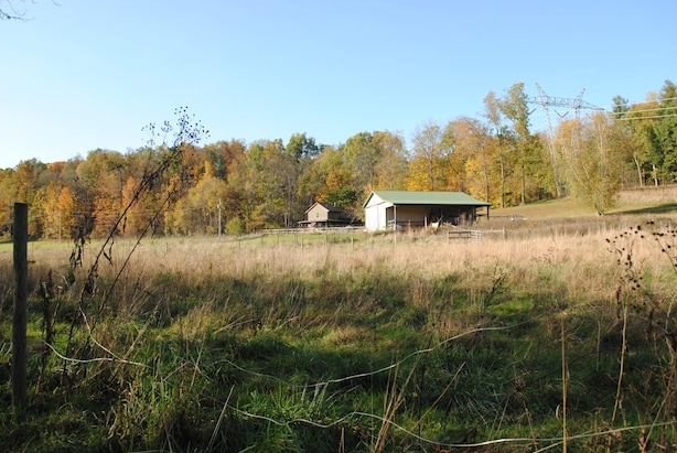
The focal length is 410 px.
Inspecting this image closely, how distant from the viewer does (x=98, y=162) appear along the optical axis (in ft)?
195

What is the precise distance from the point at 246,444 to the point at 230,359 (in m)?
1.64

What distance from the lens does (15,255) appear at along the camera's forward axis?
9.18 feet

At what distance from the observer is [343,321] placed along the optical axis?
5.56m

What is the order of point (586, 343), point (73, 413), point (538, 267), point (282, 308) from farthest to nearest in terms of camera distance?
point (538, 267) > point (282, 308) > point (586, 343) > point (73, 413)

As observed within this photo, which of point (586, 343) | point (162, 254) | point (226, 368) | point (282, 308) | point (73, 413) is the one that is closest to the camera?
point (73, 413)

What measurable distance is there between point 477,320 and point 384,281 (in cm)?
271

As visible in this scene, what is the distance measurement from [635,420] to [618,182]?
146 ft

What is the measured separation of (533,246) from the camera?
1155 cm

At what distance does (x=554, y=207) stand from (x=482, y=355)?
54370mm

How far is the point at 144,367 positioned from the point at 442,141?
5996cm

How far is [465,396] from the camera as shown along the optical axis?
3211 mm

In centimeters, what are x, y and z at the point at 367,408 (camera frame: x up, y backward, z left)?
(-133, -299, -21)

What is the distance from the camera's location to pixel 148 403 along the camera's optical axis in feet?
8.60

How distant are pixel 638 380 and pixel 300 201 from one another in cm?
6697

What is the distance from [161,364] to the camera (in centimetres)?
316

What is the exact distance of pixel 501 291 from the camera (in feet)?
22.5

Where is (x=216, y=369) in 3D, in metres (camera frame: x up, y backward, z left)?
(-1.22, -3.51, 1.04)

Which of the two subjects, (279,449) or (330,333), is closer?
(279,449)

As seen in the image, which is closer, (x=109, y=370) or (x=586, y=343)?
(x=109, y=370)

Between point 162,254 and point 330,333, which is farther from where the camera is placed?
point 162,254

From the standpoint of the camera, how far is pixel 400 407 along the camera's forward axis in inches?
118

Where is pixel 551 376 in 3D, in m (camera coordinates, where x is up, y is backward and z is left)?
(-1.33, -3.60, -1.89)
